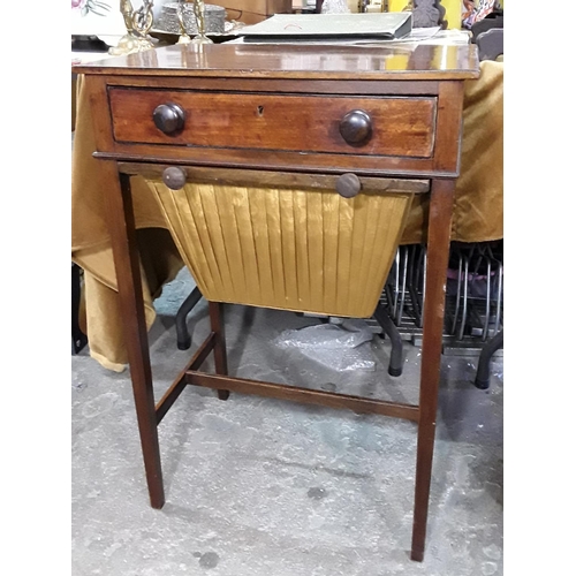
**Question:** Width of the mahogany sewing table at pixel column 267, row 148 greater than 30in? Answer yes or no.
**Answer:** No.

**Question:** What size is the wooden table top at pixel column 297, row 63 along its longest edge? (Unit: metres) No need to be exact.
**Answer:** About 0.51m.

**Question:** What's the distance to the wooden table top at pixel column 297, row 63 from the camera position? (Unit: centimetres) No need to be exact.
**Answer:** About 121cm.

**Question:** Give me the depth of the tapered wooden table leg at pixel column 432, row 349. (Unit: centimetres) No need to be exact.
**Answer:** About 132cm.

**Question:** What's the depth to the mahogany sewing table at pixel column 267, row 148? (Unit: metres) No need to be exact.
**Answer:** About 1.23m.

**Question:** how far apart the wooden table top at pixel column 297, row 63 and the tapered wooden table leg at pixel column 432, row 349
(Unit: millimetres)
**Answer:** About 419mm.

